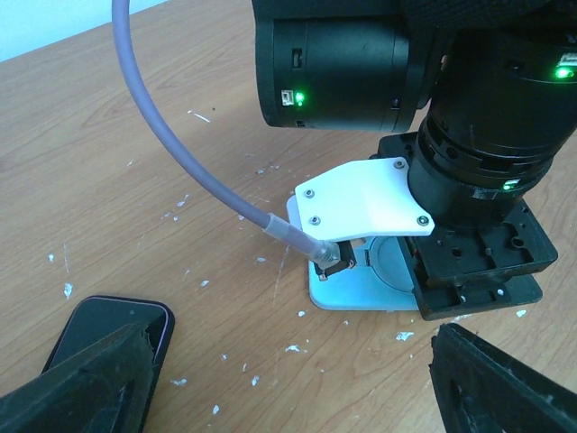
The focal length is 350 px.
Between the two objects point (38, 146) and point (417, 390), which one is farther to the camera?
point (38, 146)

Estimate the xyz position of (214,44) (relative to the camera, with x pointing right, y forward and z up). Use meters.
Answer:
(-0.097, 0.477, 0.235)

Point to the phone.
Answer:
(113, 330)

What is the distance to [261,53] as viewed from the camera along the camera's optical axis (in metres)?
0.123

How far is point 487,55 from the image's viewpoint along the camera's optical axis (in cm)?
11.3

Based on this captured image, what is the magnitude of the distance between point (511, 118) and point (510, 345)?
0.642 ft

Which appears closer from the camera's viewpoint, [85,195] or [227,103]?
[85,195]

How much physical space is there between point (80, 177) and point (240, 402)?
263 mm

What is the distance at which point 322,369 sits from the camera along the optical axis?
242mm

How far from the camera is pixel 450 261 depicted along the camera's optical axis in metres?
0.174

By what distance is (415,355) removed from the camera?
245mm

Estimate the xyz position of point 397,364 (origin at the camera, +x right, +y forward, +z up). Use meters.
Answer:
(0.077, 0.242, -0.102)

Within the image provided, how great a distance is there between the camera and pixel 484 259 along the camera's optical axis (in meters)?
0.173

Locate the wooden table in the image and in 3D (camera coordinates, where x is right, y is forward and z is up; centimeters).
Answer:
(117,135), at (-18.1, 37.9, 8.8)

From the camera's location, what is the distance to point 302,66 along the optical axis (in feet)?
0.400

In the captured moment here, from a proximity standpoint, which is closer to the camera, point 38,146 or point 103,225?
point 103,225

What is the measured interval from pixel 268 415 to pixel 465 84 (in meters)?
0.216

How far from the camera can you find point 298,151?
36.0 cm
